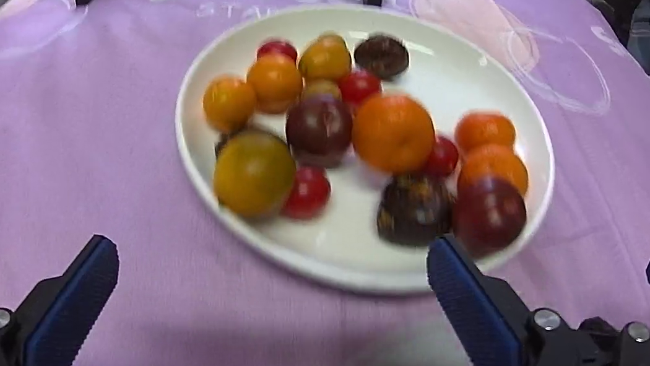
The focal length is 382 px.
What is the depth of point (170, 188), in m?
0.22
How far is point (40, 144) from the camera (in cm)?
23.9
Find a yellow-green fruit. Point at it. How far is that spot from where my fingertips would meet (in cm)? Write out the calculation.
Where the fingertips would meet: at (271, 233), depth ≈ 13.1 cm
Yellow-green fruit: at (254, 172), depth ≈ 16.8 cm
Forward = object depth − fingertip depth = 16.8 − 13.1 = 3.7 cm
Right of the fingertips ≈ -0.7 cm
Down from the fingertips ≈ -1.8 cm
Straight-line distance = √(forward² + right² + down²) = √(3.7² + (-0.7)² + (-1.8)²) = 4.2 cm
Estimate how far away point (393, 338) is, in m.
0.17
